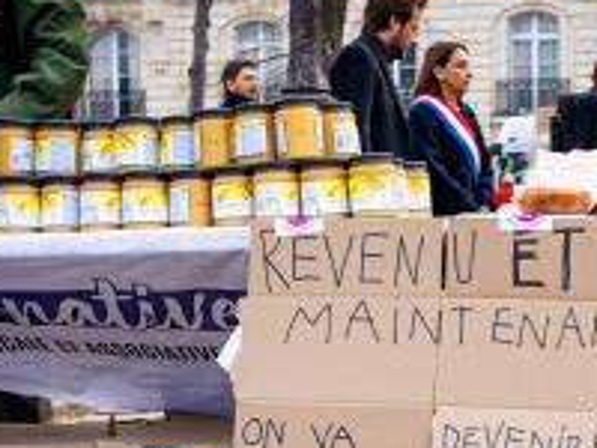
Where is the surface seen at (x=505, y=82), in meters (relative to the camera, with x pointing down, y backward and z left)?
(-2.94, -21.49, -4.29)

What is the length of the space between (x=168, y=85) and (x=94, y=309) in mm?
20754

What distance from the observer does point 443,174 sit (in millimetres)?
3971

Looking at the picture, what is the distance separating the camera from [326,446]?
2363mm

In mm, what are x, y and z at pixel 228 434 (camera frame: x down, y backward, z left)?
(532, -2745, 168)

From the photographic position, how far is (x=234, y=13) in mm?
23181

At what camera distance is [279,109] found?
8.51ft

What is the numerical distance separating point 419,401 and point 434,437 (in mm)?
90

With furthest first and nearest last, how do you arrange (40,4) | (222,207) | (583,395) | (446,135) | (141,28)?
(141,28), (446,135), (40,4), (222,207), (583,395)

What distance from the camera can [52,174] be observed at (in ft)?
9.04

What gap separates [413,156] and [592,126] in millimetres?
2069

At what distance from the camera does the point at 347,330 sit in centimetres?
241

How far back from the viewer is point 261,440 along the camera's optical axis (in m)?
2.41

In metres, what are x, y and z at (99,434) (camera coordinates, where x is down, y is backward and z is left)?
(0.58, -3.05, 0.53)

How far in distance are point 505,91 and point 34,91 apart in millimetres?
19308

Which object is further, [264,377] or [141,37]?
[141,37]

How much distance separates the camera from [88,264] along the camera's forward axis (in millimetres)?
2715

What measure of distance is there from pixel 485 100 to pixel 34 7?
63.3ft

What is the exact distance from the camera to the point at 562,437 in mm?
2166

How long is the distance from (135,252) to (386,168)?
620 millimetres

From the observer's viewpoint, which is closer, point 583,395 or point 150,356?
point 583,395

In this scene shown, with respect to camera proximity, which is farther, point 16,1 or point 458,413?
point 16,1

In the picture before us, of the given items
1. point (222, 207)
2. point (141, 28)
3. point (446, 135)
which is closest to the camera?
point (222, 207)
